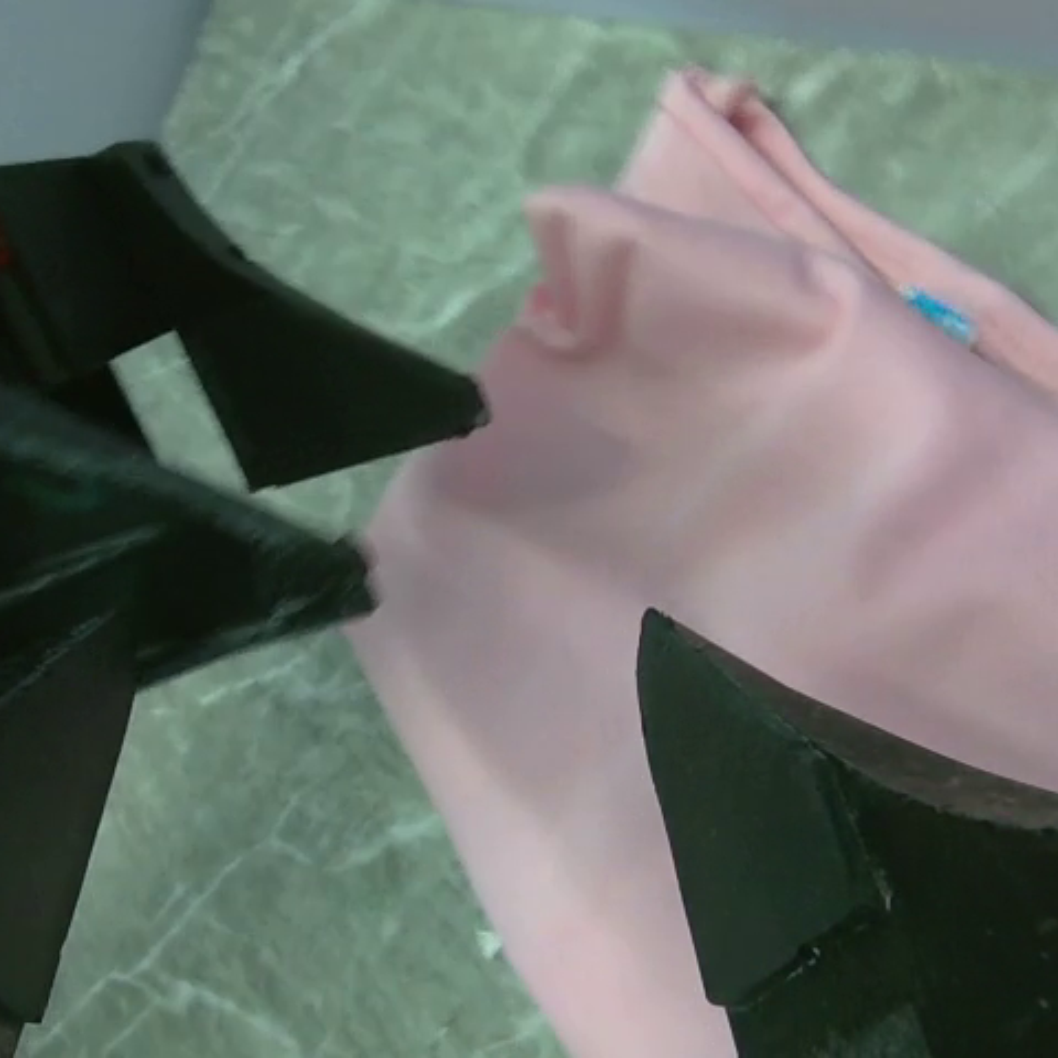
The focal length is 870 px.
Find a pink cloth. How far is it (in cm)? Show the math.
Location: (737, 441)
Opposite edges: (415, 764), (1048, 327)
Size in the image = √((1048 - 415)² + (764 - 327)²) = 769 px
Real size ≈ 22.6 cm
Depth = focal length · real size / size in the image = 870 · 22.6 / 769 = 25.6 cm
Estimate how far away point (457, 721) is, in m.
0.304
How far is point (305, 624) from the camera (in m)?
0.144
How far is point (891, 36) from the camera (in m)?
0.235
